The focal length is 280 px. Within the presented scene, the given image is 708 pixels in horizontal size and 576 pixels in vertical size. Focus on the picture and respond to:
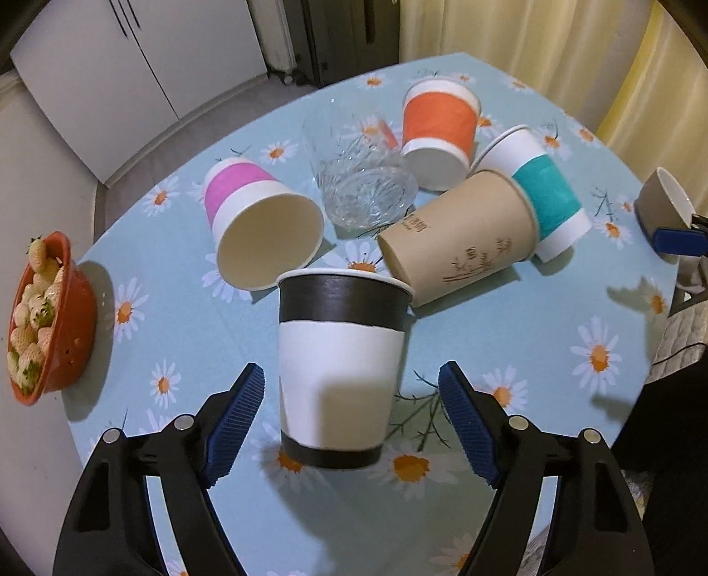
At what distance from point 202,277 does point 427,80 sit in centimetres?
26.1

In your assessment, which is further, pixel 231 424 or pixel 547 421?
pixel 547 421

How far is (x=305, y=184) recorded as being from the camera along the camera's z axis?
9.34 inches

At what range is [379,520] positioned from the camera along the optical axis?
0.134 meters

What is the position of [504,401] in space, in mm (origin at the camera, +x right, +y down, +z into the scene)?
(101, 76, 158)

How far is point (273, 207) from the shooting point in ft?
0.491

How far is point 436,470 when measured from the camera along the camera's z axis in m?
0.145

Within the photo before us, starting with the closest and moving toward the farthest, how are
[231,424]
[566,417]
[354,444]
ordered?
1. [231,424]
2. [354,444]
3. [566,417]

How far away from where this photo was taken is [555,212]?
0.152 meters

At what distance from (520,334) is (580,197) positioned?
0.187 m

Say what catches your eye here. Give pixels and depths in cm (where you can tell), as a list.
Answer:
- teal cup [541,195]: 15.4 cm
- pink-banded cup [262,227]: 15.5 cm
- ceramic mug [657,204]
- kraft-brown cup [462,240]: 14.3 cm
- black-banded white paper cup [339,367]: 11.6 cm
- orange colander bowl [76,317]

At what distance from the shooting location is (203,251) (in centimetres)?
21.8

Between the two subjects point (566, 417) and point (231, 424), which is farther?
point (566, 417)

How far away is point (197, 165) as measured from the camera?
0.265m

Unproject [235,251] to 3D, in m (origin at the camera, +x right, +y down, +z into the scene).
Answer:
(-0.070, -0.021, 0.153)

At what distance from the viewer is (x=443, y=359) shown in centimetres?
17.3

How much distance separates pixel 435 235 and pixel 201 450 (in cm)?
14.3

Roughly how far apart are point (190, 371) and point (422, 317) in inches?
6.93
